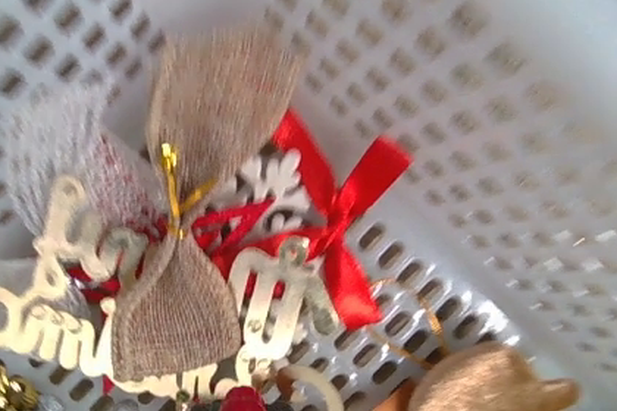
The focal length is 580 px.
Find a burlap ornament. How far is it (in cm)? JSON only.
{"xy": [224, 84], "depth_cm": 15.4}
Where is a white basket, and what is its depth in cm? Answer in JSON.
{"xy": [462, 31], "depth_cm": 10.7}
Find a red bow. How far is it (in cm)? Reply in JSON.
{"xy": [384, 163], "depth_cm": 17.3}
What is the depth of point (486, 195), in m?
0.155
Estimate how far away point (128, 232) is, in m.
0.174
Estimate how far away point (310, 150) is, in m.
0.188
